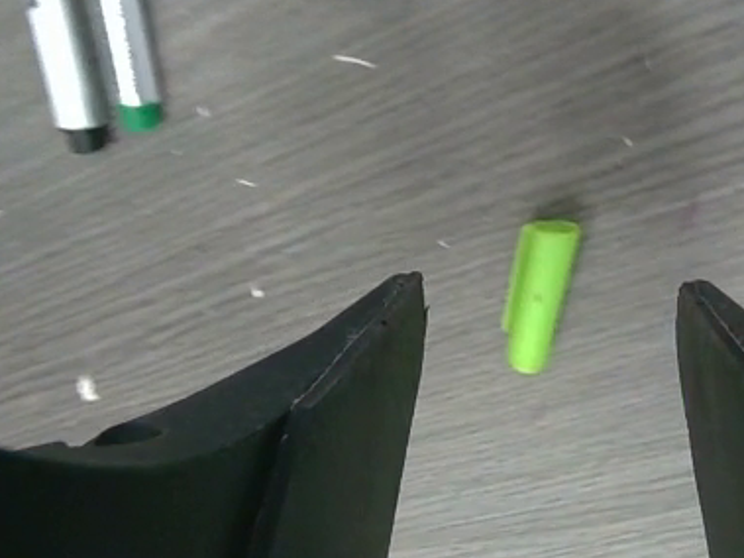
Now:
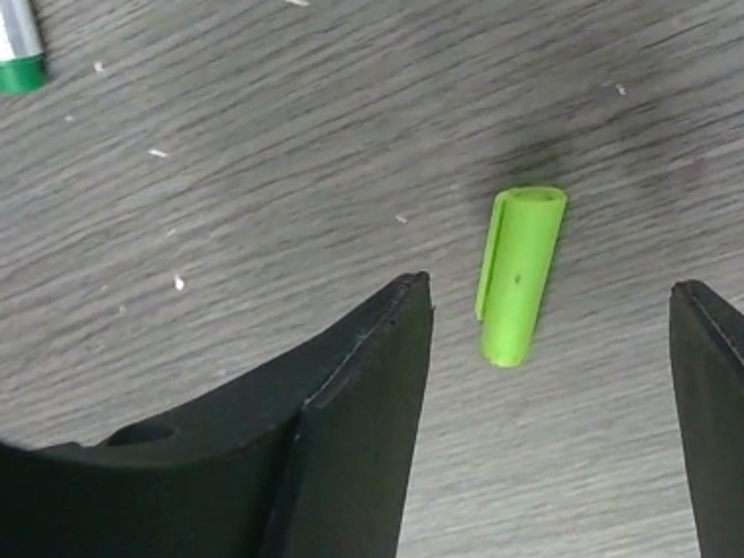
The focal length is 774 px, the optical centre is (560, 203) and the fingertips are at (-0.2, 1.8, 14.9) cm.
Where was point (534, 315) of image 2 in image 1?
[552, 330]
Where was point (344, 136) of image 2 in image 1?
[398, 174]
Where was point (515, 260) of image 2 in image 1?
[535, 282]
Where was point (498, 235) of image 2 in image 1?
[522, 260]
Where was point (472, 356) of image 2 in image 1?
[499, 364]
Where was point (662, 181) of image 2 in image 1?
[662, 219]
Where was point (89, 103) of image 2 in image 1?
[193, 140]
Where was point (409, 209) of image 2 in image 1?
[450, 236]
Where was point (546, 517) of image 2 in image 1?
[560, 511]
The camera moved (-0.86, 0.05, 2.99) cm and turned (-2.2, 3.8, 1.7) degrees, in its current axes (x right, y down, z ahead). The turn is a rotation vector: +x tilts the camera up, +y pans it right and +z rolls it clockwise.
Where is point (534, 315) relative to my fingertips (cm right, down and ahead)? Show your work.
Same point in image 1: (552, 330)
Lens distortion: small
Without the rotation = (552, 330) rotated by (2.2, -3.8, -1.7) degrees = (504, 301)
Disparity in x = 504 - 534 = -30 px
Pixels from centre = 504 - 560 = -56 px
Depth = (focal length * move right - pixels from centre * move ahead) / disparity = (774 * (-0.86) - (-56) * 2.99) / (-30) = (-665.64 - (-167.44)) / (-30) = -498.2 / (-30) = 16.6 cm
Right of the camera = (x - centre x) * depth / focal length = (534 - 560) * 16.6 / 774 = -0.6 cm
Down from the camera = (y - centre y) * depth / focal length = (315 - 203) * 16.6 / 774 = 2.4 cm
From the fingertips = (right, down, depth) - fingertips = (-0.6, 2.4, 16.6) - (-0.2, 1.8, 14.9) = (-0.4, 0.6, 1.7) cm
Between the fingers? maybe
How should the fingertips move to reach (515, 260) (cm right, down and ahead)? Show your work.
Same point in image 1: (535, 282)
Lens distortion: small
Without the rotation = (535, 282) rotated by (2.2, -3.8, -1.7) degrees = (486, 254)
Disparity in x = 486 - 515 = -29 px
Pixels from centre = 486 - 560 = -74 px
Depth = (focal length * move right - pixels from centre * move ahead) / disparity = (774 * (-0.86) - (-74) * 2.99) / (-29) = (-665.64 - (-221.26)) / (-29) = -444.38 / (-29) = 15.3 cm
Right of the camera = (x - centre x) * depth / focal length = (515 - 560) * 15.3 / 774 = -0.9 cm
Down from the camera = (y - centre y) * depth / focal length = (260 - 203) * 15.3 / 774 = 1.1 cm
From the fingertips = (right, down, depth) - fingertips = (-0.9, 1.1, 15.3) - (-0.2, 1.8, 14.9) = (-0.7, -0.7, 0.4) cm
Between the fingers? maybe
